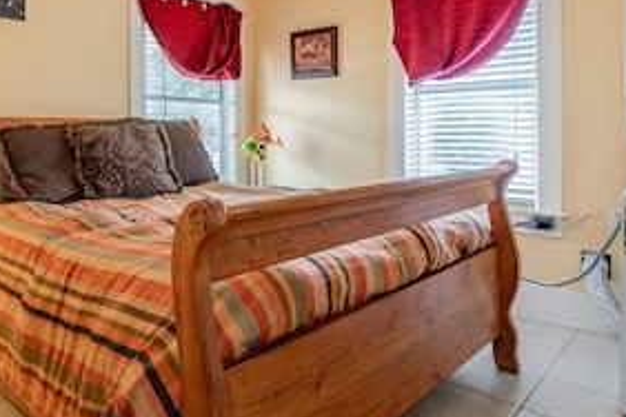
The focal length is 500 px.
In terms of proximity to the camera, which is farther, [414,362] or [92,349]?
[414,362]

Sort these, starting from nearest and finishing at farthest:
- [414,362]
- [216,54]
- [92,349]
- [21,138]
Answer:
[92,349], [414,362], [21,138], [216,54]

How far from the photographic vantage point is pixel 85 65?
9.89 feet

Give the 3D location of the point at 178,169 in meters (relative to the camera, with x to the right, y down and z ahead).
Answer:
(-0.80, -0.25, 2.89)

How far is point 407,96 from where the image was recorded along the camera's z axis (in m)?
3.30

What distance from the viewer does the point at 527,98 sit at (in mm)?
2848

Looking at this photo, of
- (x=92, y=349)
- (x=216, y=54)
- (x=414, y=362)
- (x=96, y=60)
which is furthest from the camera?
(x=216, y=54)

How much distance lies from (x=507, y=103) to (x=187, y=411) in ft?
8.42

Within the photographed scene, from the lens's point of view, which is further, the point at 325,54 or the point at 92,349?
the point at 325,54

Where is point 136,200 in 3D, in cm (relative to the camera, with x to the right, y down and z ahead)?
(-88, -5, 244)

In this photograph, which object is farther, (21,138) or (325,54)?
(325,54)

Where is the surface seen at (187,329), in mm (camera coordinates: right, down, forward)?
(-245, 225, 979)

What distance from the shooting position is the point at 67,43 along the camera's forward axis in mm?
2919

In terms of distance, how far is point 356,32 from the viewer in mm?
3437

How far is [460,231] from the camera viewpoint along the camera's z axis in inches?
78.1

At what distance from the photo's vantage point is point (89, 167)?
2.45 metres

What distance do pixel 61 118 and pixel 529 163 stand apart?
2766 mm

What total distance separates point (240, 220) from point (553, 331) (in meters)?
2.31

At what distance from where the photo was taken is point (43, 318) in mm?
1449

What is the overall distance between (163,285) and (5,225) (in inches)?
45.8

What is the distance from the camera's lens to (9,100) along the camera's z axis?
2721 millimetres

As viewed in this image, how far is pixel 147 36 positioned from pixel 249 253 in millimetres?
2775

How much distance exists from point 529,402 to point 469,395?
22 cm
